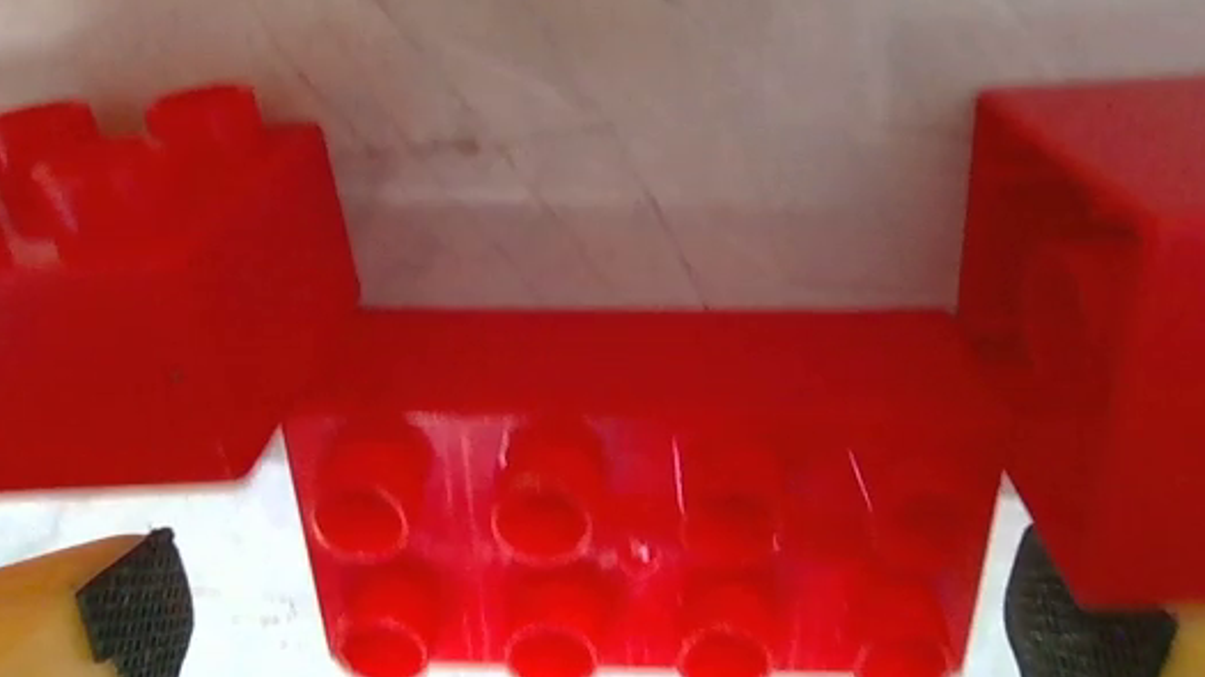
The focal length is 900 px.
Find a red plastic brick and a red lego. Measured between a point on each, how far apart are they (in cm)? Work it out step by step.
Red plastic brick: at (1146, 283), depth ~ 5.7 cm
Red lego: at (120, 329), depth ~ 6.3 cm
Offset across the image ~ 6.8 cm
Depth offset = 6.3 - 5.7 = 0.6 cm
Straight-line distance = sqrt(offset across the image**2 + depth offset**2) = sqrt(6.8**2 + 0.6**2) = 6.8 cm
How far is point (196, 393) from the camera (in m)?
0.07
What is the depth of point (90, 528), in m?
0.11
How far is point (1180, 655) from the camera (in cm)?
6.8
